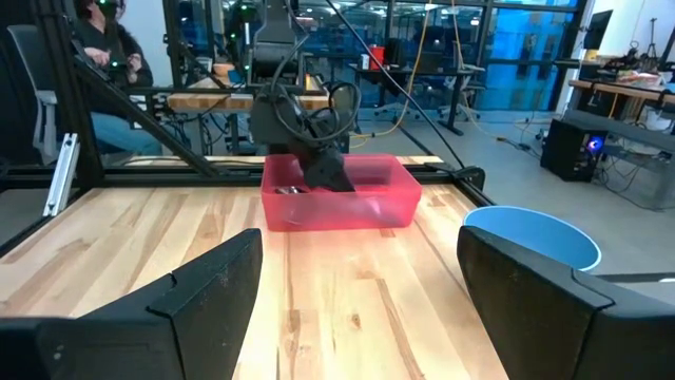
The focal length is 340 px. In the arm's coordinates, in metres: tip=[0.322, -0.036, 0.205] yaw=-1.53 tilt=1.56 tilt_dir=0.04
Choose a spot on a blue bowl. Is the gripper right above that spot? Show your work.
Blue bowl: pixel (528, 227)
Going straight down, the gripper lands: below the picture
Gap right in the picture ~ 0.254 m
Gap up in the picture ~ 0.322 m
Picture right, in the arm's axes = (cos(yaw), sin(yaw)) = (cos(-1.53), sin(-1.53)) = (0.041, -0.999)
Picture up, in the arm's axes = (-sin(yaw), cos(yaw)) = (0.999, 0.041)
Move = gap right * picture right + gap up * picture up = 0.254 * (0.041, -0.999) + 0.322 * (0.999, 0.041) = (0.332, -0.241) m
Target = tip + move = (0.322, -0.036) + (0.332, -0.241) = (0.654, -0.277) m
Distance to move = sqrt(0.332**2 + (-0.241)**2) = 0.410 m
Lined up (within 0.02 m)? 0.410 >= 0.02, so no
